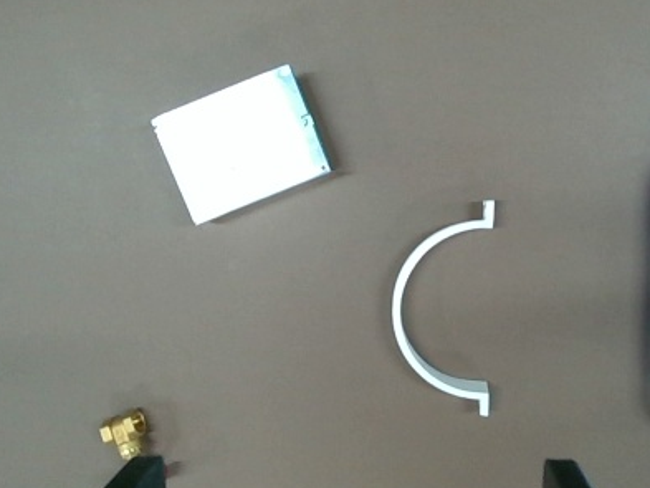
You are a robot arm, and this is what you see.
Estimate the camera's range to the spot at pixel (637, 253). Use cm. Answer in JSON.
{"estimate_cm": 57.1}
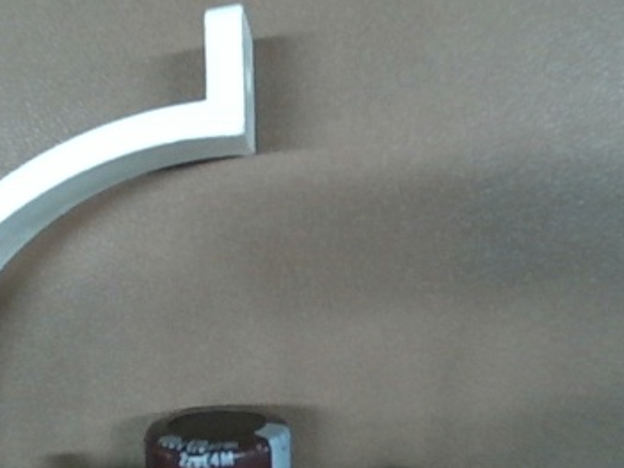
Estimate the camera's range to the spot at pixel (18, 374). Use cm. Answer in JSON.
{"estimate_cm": 15.4}
